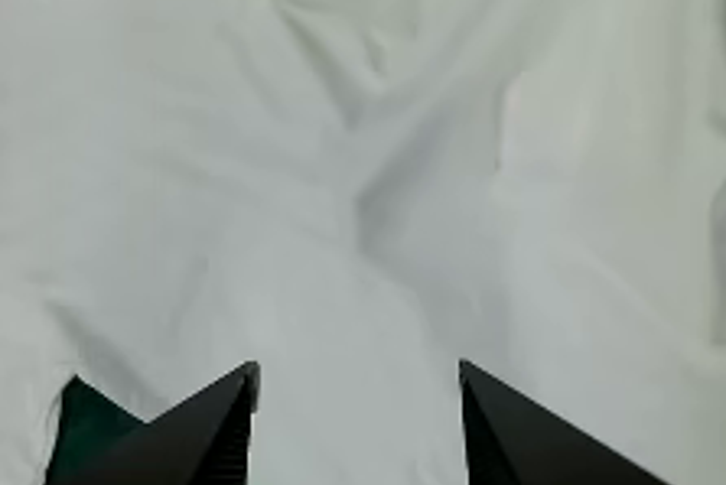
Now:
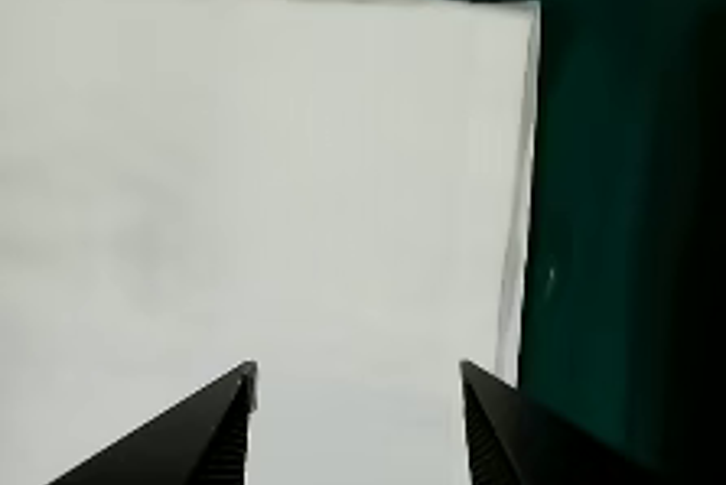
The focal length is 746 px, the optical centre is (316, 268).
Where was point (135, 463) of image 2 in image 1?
on the gripper
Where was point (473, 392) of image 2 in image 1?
on the gripper
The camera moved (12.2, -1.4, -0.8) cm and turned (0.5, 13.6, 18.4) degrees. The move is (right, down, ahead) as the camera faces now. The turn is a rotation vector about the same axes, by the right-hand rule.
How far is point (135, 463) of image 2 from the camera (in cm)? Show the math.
In image 1: it moves with the camera, so can't triangulate
Estimated depth ≈ 11.6 cm
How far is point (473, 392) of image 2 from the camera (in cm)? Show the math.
In image 1: it moves with the camera, so can't triangulate
Estimated depth ≈ 14.9 cm
